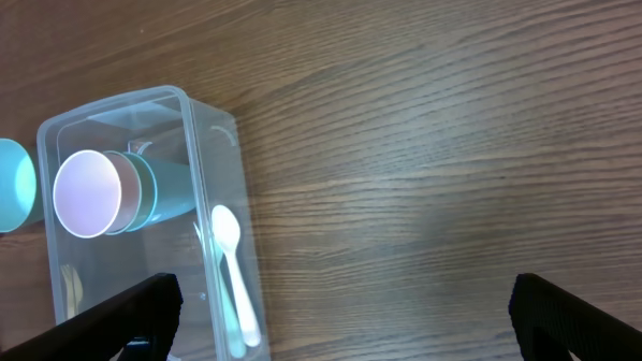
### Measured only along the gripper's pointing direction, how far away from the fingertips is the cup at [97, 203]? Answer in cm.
About 18.2 centimeters.

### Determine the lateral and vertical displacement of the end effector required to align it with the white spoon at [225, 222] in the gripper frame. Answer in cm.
Left by 12.9 centimeters, then down by 14.7 centimeters.

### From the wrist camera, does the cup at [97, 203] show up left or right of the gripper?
Left.

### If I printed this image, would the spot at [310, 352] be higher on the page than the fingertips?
No.

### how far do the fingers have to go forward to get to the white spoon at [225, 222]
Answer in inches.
About 10.0 inches.

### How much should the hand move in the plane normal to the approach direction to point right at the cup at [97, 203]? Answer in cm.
Left by 20.9 centimeters, then down by 8.1 centimeters.

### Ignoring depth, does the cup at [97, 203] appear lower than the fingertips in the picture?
No.

